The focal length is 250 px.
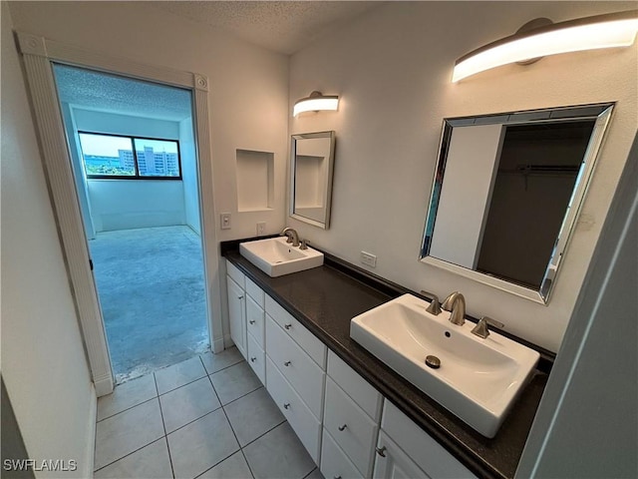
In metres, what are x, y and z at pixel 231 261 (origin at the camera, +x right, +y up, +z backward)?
(-0.66, -0.17, -1.90)

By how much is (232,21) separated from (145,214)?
5944 millimetres

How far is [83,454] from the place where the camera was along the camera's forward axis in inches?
48.8

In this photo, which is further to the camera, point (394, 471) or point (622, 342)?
point (394, 471)

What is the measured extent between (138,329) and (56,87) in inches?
80.7

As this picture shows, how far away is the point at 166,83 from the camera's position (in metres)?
1.60

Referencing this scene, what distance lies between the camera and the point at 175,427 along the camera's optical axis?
61.7 inches

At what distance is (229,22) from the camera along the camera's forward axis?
62.2 inches

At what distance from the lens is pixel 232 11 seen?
1465 millimetres

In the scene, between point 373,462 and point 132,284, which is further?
point 132,284

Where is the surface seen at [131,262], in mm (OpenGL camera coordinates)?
(-3014, -376, -4051)

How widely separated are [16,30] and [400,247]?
7.06ft

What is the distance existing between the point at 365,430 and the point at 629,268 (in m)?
0.97

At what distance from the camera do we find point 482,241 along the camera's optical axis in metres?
1.11

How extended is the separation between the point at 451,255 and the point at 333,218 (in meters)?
0.84

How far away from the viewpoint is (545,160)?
0.93 metres

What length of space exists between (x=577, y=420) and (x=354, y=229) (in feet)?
4.44

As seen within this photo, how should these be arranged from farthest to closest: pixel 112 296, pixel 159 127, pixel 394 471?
1. pixel 159 127
2. pixel 112 296
3. pixel 394 471

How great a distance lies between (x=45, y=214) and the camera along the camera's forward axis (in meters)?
1.24

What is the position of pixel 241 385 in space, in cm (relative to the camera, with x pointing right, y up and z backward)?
(-58, -109, -188)

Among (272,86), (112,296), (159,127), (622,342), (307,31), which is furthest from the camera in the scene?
(159,127)

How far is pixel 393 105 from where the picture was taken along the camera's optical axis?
1.35 meters

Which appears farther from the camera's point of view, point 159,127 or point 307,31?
point 159,127
